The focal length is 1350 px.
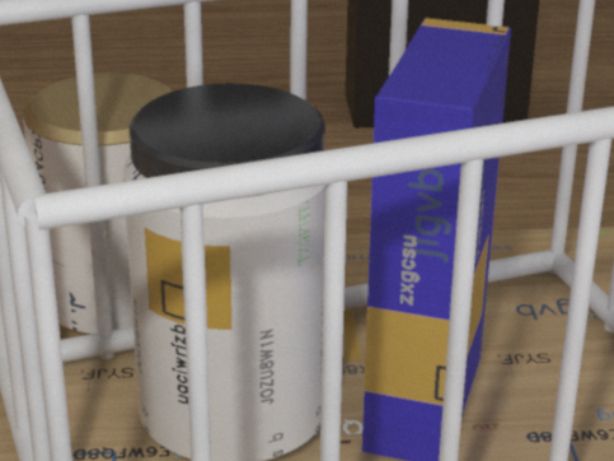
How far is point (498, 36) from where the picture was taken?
54.5cm

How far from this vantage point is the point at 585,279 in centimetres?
47.9

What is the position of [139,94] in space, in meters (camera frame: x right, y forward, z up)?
(-0.078, 0.632, 0.063)

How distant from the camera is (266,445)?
557 millimetres

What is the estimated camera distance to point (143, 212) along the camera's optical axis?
404mm

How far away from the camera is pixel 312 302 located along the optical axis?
0.54 metres

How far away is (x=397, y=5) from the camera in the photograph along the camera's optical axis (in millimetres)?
597

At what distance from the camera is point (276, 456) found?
56.3 cm

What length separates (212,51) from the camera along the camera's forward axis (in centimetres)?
257.8

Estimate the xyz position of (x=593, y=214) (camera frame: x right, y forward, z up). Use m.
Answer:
(0.098, 0.466, 0.005)

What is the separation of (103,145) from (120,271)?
0.07 m

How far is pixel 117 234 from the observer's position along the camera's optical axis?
619 millimetres

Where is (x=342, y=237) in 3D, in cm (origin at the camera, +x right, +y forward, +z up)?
(1.1, 43.5, -0.2)

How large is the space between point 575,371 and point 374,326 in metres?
0.08

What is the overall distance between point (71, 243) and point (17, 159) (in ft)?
0.69
